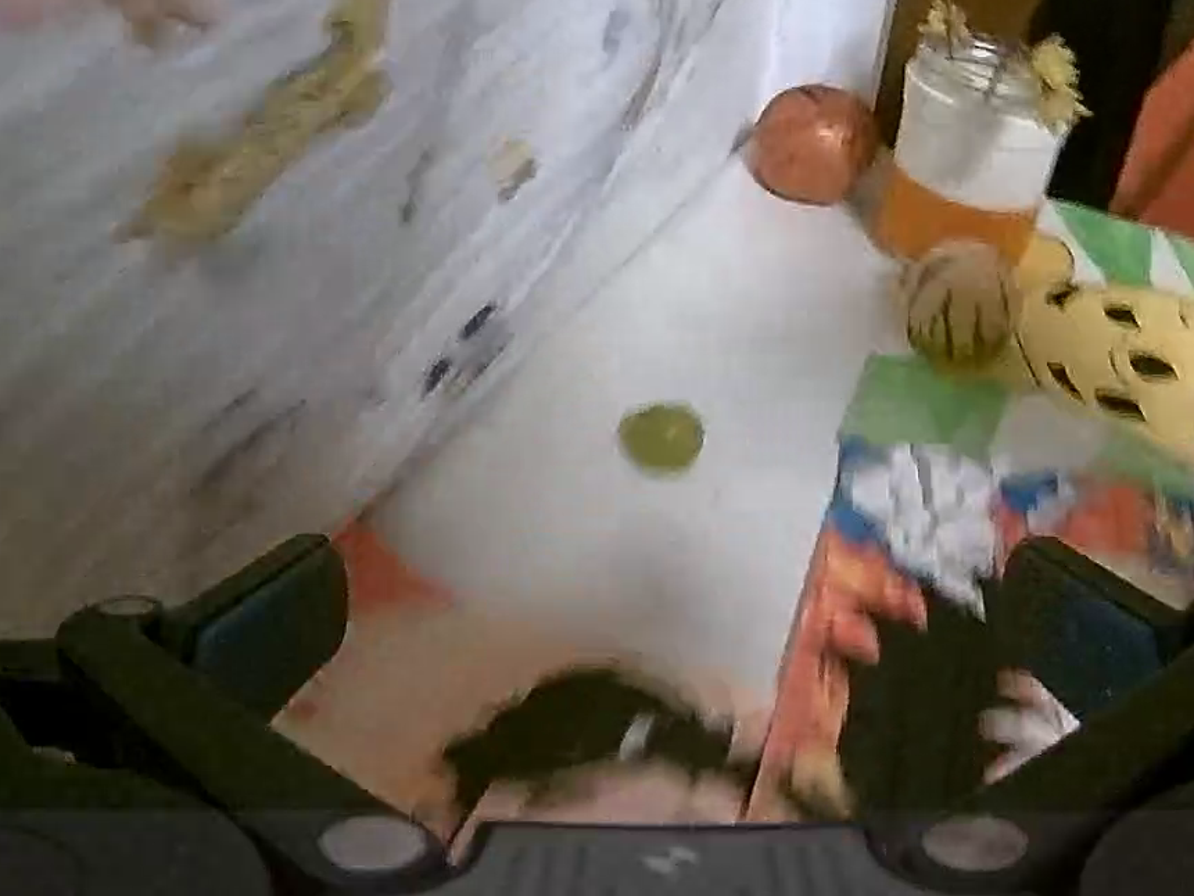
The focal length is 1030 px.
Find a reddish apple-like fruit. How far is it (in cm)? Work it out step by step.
Pixel: (814, 143)
Edges: (779, 198), (845, 91)
Size in pixels = sqrt((845 - 779)^2 + (198 - 91)^2) = 126 px
Real size ≈ 6.6 cm
Depth = focal length * real size / size in pixels = 1030 * 6.6 / 126 = 54.0 cm
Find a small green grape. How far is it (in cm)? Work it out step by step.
Pixel: (662, 438)
Edges: (617, 439), (705, 439)
Size in pixels = 705 - 617 = 88 px
Real size ≈ 3.1 cm
Depth = focal length * real size / size in pixels = 1030 * 3.1 / 88 = 36.3 cm
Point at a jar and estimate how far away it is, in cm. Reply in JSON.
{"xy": [981, 157], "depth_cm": 45.3}
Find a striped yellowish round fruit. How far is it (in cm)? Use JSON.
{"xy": [960, 309], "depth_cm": 42.0}
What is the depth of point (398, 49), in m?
0.209
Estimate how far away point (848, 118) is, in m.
0.519
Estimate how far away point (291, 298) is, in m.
0.204
